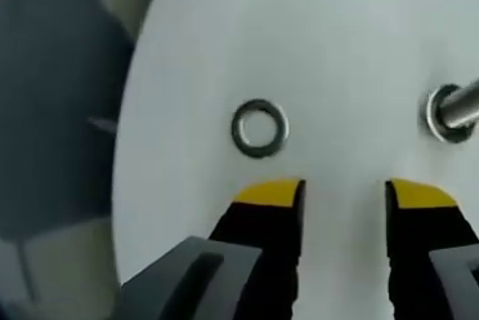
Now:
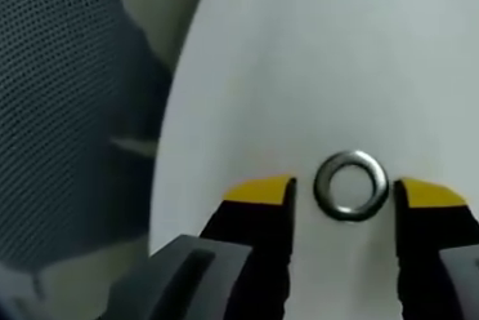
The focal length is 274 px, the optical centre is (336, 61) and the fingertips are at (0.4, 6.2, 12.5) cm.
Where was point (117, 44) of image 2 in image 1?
[93, 33]
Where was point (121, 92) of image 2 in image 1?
[97, 72]
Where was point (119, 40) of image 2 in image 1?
[94, 29]
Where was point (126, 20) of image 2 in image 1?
[102, 10]
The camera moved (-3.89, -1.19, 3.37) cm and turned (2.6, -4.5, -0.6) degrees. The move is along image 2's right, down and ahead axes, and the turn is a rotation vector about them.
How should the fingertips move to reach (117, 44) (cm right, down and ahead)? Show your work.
Match in image 1: (93, 33)
Lens distortion: too large to triangulate
Depth by eye ≈ 13.1 cm
Right of the camera ≈ -13.7 cm
Down from the camera ≈ -1.1 cm
From the fingertips = (right, down, depth) - fingertips = (-13.7, -1.1, 13.1) - (0.4, 6.2, 12.5) = (-14.1, -7.3, 0.6) cm
Between the fingers? no
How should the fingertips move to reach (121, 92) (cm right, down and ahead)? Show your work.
Match in image 1: (97, 72)
Lens distortion: too large to triangulate
Depth by eye ≈ 13.1 cm
Right of the camera ≈ -13.4 cm
Down from the camera ≈ 1.9 cm
From the fingertips = (right, down, depth) - fingertips = (-13.4, 1.9, 13.1) - (0.4, 6.2, 12.5) = (-13.8, -4.3, 0.6) cm
Between the fingers? no
